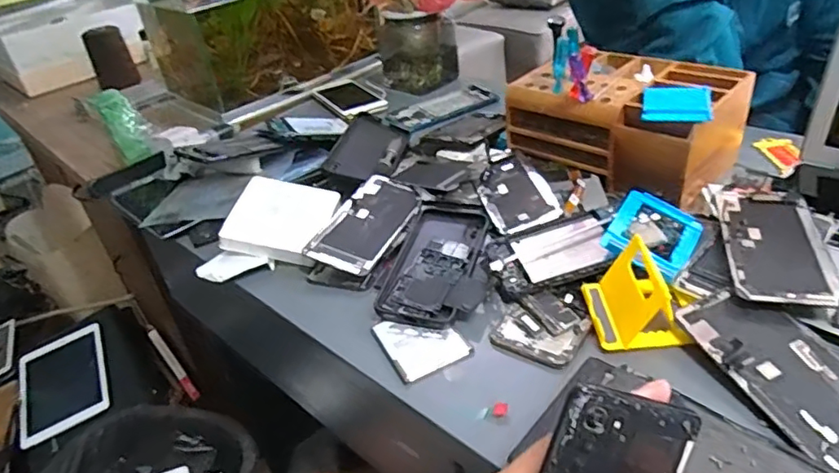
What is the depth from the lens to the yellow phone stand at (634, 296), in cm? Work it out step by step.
Opposite edges: (634, 235), (680, 346)
Physical size across the line of sight ≈ 9.4 cm
Size in pixels = √((680 - 634)² + (346 - 235)²) = 120 px
Focal length ≈ 580 px
Depth = focal length · physical size / size in pixels = 580 · 9.4 / 120 = 45.4 cm
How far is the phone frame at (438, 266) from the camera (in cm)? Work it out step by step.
Opposite edges: (433, 205), (433, 328)
Physical size across the line of sight ≈ 11.7 cm
Size in pixels = 328 - 205 = 123 px
Depth = focal length · physical size / size in pixels = 580 · 11.7 / 123 = 55.2 cm
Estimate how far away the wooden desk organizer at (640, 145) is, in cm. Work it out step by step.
Opposite edges: (505, 107), (742, 143)
Physical size across the line of sight ≈ 26.0 cm
Size in pixels = √((742 - 505)² + (143 - 107)²) = 240 px
Depth = focal length · physical size / size in pixels = 580 · 26.0 / 240 = 62.8 cm
